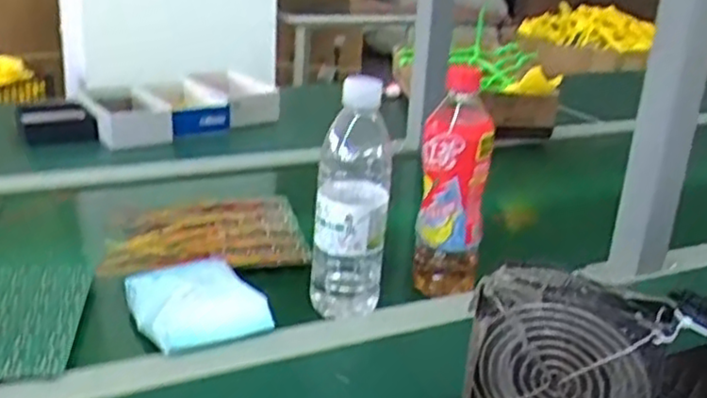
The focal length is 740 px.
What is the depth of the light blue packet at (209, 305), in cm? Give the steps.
Endpoints: (136, 327), (267, 297)
Real size ≈ 11.6 cm
Size in pixels = √((267 − 136)² + (327 − 297)²) = 134 px
Depth = focal length × real size ÷ size in pixels = 740 × 11.6 ÷ 134 = 64.1 cm
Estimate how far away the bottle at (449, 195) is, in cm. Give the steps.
Endpoints: (463, 64), (446, 295)
Real size ≈ 22.0 cm
Size in pixels = √((463 − 446)² + (295 − 64)²) = 232 px
Depth = focal length × real size ÷ size in pixels = 740 × 22.0 ÷ 232 = 70.2 cm
